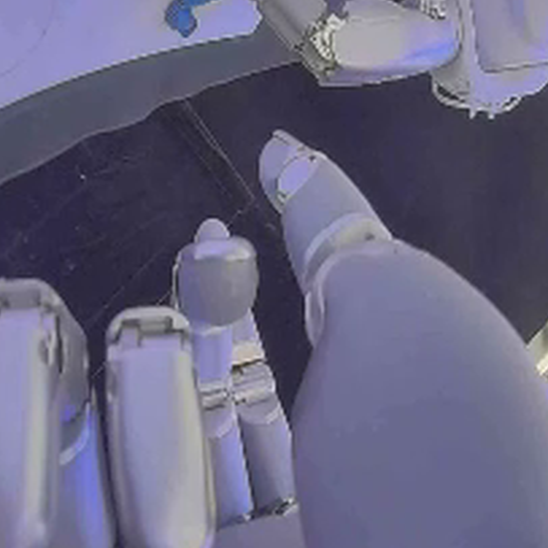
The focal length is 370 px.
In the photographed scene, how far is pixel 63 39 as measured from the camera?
18.8 cm

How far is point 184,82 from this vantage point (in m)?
0.34

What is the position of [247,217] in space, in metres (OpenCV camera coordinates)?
(-0.076, -0.126, 1.013)

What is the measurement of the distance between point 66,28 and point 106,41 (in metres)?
0.04

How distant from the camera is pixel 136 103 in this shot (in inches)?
11.71

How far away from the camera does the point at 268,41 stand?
0.43 meters

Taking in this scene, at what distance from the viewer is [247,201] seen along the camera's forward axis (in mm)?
1028

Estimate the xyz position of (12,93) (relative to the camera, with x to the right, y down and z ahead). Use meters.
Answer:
(-0.158, -0.087, 0.180)

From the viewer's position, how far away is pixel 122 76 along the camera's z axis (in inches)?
10.26

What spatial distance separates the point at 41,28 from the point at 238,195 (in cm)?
84.5

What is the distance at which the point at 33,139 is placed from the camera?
21.9 centimetres

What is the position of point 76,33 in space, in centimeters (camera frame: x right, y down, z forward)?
(-12.5, -11.9, 19.4)

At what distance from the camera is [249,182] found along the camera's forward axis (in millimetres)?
992

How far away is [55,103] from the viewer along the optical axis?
0.22 metres

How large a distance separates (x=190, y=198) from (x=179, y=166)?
0.09 m
